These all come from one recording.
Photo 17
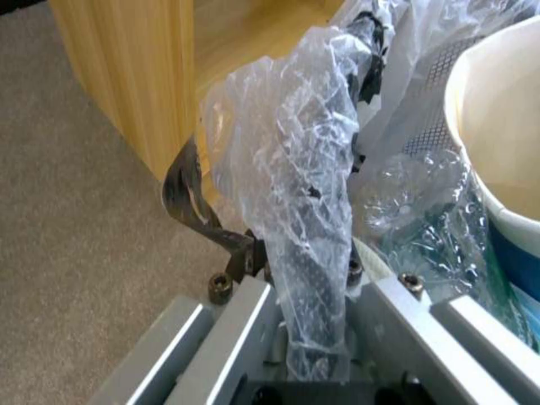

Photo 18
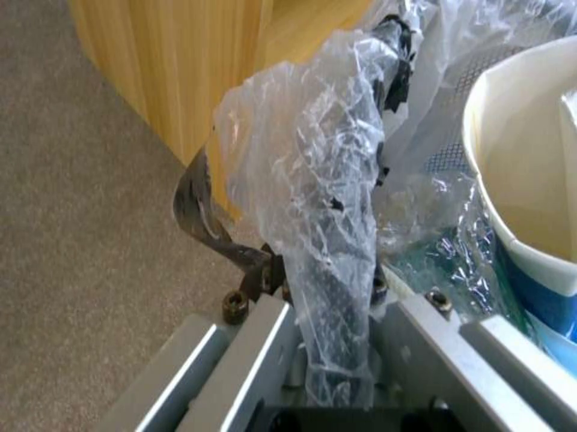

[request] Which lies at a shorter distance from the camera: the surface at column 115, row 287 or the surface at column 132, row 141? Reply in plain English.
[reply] The surface at column 115, row 287, I think.
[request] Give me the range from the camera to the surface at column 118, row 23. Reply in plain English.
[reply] The camera is 425 mm from the surface at column 118, row 23.
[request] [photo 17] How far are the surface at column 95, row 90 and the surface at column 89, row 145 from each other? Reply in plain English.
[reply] approx 87 mm
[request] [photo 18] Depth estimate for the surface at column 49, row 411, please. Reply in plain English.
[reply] About 338 mm.
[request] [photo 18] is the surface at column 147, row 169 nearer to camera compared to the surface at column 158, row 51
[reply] nope
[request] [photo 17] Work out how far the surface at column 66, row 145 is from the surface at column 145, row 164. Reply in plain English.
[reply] Approximately 155 mm.
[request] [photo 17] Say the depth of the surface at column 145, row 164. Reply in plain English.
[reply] About 548 mm from the camera.
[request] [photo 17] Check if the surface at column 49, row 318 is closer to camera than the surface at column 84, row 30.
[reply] yep
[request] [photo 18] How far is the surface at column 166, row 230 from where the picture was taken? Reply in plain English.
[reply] About 453 mm from the camera.
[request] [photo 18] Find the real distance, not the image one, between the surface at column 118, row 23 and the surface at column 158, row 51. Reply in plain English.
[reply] ~91 mm
